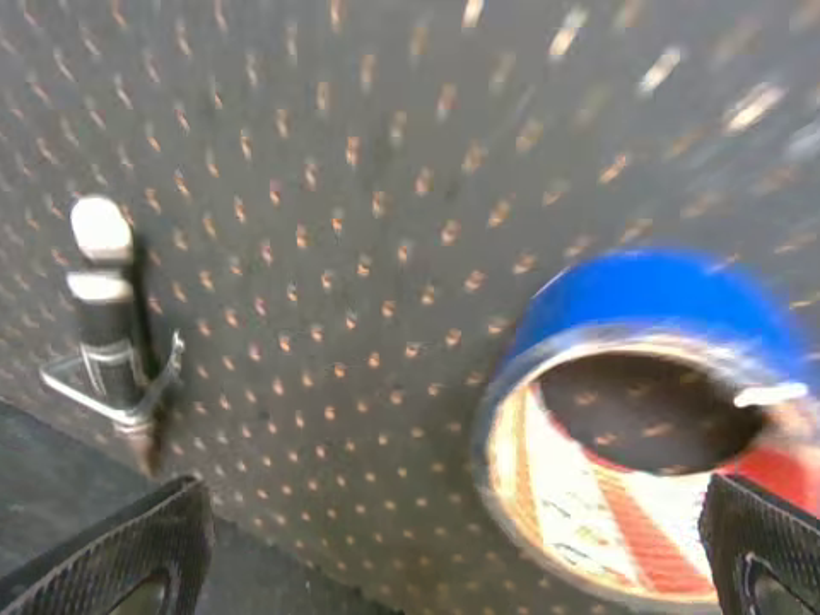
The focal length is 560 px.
**The pale peg at column 764, row 397 is the destination. Which way should the pegboard at column 344, row 156 be pushed: left or right?**
Right.

**Imagine the robot picked up the pegboard at column 344, row 156 and placed it at the pale peg at column 764, row 397. Would it have moved the object closer to the camera or farther from the camera?**
Closer.

**In the image, should the pale peg at column 764, row 397 move up or down to reach the pegboard at column 344, row 156?**
Up.

